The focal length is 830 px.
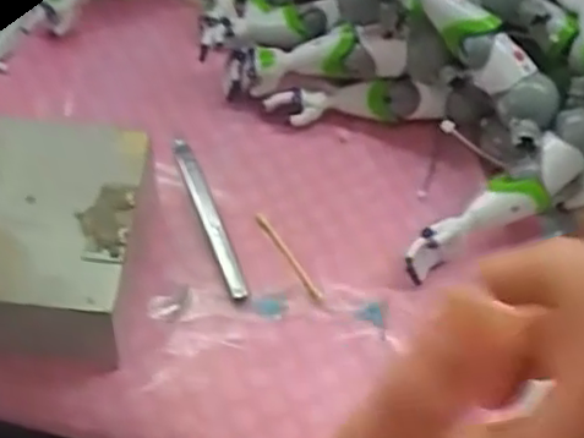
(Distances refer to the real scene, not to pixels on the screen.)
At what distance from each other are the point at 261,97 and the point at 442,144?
0.405 feet

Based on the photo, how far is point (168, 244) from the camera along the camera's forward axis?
0.49 meters

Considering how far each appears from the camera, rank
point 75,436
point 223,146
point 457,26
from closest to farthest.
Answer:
1. point 75,436
2. point 457,26
3. point 223,146

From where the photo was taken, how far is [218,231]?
0.48 m

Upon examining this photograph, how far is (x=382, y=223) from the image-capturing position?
1.662 feet

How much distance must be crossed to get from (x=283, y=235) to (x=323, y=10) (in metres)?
0.17

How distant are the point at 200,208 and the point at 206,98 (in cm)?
9.8

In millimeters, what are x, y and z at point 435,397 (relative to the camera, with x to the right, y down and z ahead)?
(31, 39, 181)

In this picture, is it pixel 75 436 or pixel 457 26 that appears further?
pixel 457 26

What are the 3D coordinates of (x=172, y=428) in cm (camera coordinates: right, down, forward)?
(-6.2, 10.8, 42.5)

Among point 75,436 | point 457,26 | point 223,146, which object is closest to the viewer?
point 75,436

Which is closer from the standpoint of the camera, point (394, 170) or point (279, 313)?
point (279, 313)

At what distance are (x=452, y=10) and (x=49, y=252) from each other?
0.905ft

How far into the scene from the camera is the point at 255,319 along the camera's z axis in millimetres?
463

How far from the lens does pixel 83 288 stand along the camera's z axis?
402 mm

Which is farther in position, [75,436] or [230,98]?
[230,98]

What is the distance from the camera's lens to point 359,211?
20.06 inches

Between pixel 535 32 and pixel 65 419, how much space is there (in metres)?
0.36

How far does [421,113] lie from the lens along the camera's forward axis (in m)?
0.55

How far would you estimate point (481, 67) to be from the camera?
0.50 metres

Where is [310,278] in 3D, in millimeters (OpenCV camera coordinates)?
(11, 35, 483)

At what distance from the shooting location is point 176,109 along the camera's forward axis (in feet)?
1.81

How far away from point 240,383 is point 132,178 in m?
0.12
